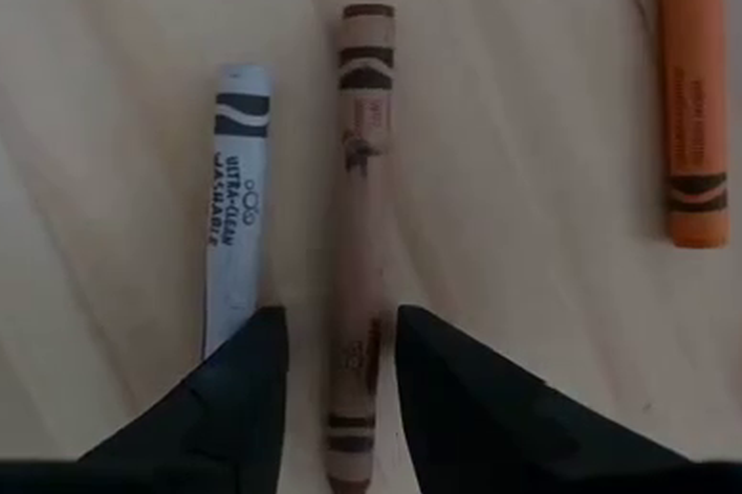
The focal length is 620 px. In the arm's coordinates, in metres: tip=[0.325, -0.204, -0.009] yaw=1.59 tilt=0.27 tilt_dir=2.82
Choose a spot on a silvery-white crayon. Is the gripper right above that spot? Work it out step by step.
Silvery-white crayon: at (234, 198)
Going straight down, the gripper lands at: (341, 334)
Offset right in the picture ≈ -0.019 m
Offset up in the picture ≈ 0.024 m
Picture right, in the arm's axes = (cos(yaw), sin(yaw)) = (cos(1.59), sin(1.59)) = (-0.019, 1.000)
Picture up, in the arm's axes = (-sin(yaw), cos(yaw)) = (-1.000, -0.019)
Move = offset right × picture right + offset up × picture up = -0.019 × (-0.019, 1.000) + 0.024 × (-1.000, -0.019) = (-0.024, -0.019) m
Target = tip + move = (0.325, -0.204) + (-0.024, -0.019) = (0.301, -0.223) m
Length of the move = √((-0.024)² + (-0.019)²) = 0.031 m
Lined up (within 0.02 m)? 0.031 ≥ 0.02, so no
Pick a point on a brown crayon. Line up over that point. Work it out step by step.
Brown crayon: at (362, 226)
Going straight down, the gripper lands at: (341, 334)
Offset right in the picture ≈ 0.000 m
Offset up in the picture ≈ 0.020 m
Picture right, in the arm's axes = (cos(yaw), sin(yaw)) = (cos(1.59), sin(1.59)) = (-0.019, 1.000)
Picture up, in the arm's axes = (-sin(yaw), cos(yaw)) = (-1.000, -0.019)
Move = offset right × picture right + offset up × picture up = 0.000 × (-0.019, 1.000) + 0.020 × (-1.000, -0.019) = (-0.020, 0.000) m
Target = tip + move = (0.325, -0.204) + (-0.020, 0.000) = (0.305, -0.204) m
Length of the move = √((-0.020)² + 0.000²) = 0.02000 m
Lined up before moving (within 0.02 m)? 0.02000 ≥ 0.02, so no
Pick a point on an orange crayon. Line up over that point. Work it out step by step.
Orange crayon: at (691, 64)
Going straight down, the gripper lands at: (341, 334)
Offset right in the picture ≈ 0.054 m
Offset up in the picture ≈ 0.045 m
Picture right, in the arm's axes = (cos(yaw), sin(yaw)) = (cos(1.59), sin(1.59)) = (-0.019, 1.000)
Picture up, in the arm's axes = (-sin(yaw), cos(yaw)) = (-1.000, -0.019)
Move = offset right × picture right + offset up × picture up = 0.054 × (-0.019, 1.000) + 0.045 × (-1.000, -0.019) = (-0.046, 0.053) m
Target = tip + move = (0.325, -0.204) + (-0.046, 0.053) = (0.279, -0.151) m
Length of the move = √((-0.046)² + 0.053²) = 0.070 m
Lined up before moving (within 0.02 m)? 0.070 ≥ 0.02, so no
